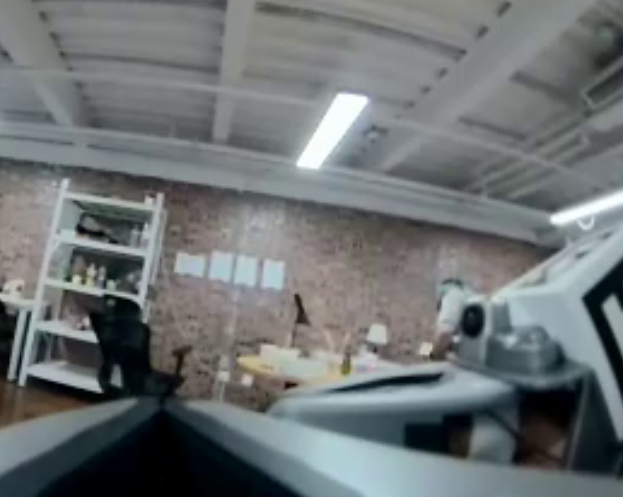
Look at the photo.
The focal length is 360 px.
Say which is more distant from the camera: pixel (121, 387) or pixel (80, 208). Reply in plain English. Of the pair pixel (121, 387) and pixel (80, 208), the one farther out is pixel (80, 208).
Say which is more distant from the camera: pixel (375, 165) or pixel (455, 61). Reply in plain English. Of the pair pixel (375, 165) and pixel (455, 61), the one farther out is pixel (375, 165).
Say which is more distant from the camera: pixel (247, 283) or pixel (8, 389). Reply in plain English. Of the pair pixel (247, 283) and pixel (8, 389), the one farther out is pixel (247, 283).
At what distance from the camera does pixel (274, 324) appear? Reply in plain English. Pixel (274, 324) has a depth from the camera of 3.92 m.
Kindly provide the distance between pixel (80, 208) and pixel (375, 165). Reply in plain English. From pixel (80, 208) to pixel (375, 165) it is 3.19 m.
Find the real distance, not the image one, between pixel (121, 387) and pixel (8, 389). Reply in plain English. Taking depth into account, pixel (121, 387) and pixel (8, 389) are 1.22 m apart.
